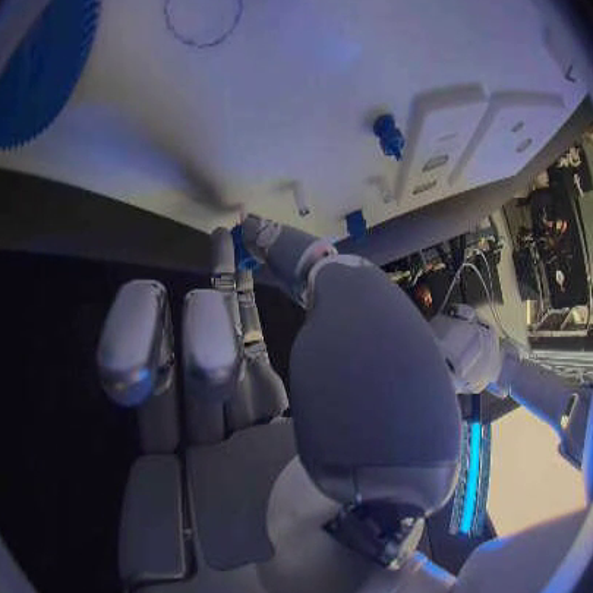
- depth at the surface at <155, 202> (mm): 93
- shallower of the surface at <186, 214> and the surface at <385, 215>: surface at <186, 214>
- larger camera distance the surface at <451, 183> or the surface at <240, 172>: surface at <451, 183>
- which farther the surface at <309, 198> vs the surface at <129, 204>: surface at <309, 198>
